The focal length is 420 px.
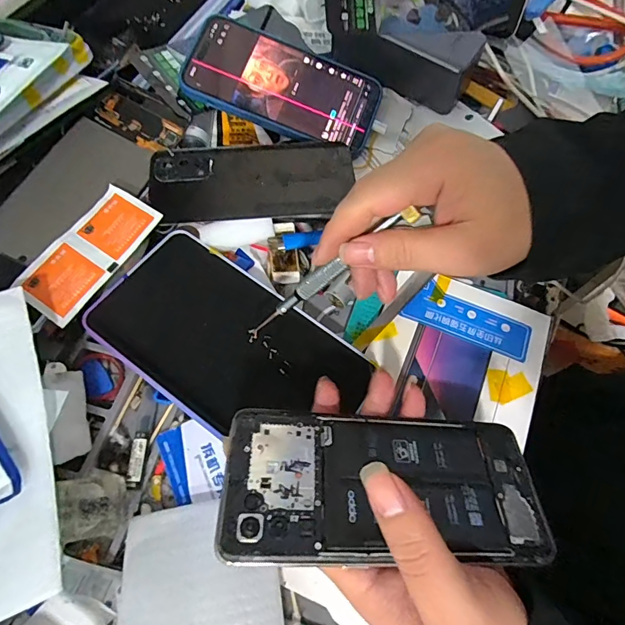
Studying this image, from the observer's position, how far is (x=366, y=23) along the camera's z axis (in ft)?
1.131

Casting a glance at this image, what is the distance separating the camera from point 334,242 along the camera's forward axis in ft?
0.717

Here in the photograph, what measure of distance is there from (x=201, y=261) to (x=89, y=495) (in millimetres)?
160

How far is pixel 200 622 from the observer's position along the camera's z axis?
0.218m

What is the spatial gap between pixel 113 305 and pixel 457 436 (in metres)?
0.237

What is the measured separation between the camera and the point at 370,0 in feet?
1.128

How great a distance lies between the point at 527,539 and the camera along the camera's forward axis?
19.6 cm

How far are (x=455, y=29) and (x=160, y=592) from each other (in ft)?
1.490

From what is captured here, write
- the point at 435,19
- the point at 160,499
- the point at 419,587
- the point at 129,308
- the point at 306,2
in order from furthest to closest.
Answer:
the point at 306,2, the point at 435,19, the point at 129,308, the point at 160,499, the point at 419,587

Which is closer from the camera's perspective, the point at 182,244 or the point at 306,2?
the point at 182,244

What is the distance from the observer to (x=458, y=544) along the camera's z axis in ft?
0.622

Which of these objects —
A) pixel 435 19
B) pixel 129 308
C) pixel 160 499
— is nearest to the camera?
pixel 160 499

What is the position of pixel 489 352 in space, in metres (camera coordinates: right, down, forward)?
(0.128, 0.028, 0.295)

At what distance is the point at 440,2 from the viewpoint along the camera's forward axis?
345 mm

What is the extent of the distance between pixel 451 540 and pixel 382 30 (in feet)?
1.241

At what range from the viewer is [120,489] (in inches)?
9.97

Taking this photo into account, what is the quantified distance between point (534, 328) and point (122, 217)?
313 millimetres

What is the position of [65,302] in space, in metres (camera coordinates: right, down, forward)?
(-0.163, -0.007, 0.287)

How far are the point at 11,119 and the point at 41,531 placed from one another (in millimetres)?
246

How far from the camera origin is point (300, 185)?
0.322m

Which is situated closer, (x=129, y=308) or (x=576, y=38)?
(x=129, y=308)

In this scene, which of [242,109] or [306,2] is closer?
[242,109]

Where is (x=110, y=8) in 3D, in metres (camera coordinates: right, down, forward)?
(-0.186, -0.282, 0.393)
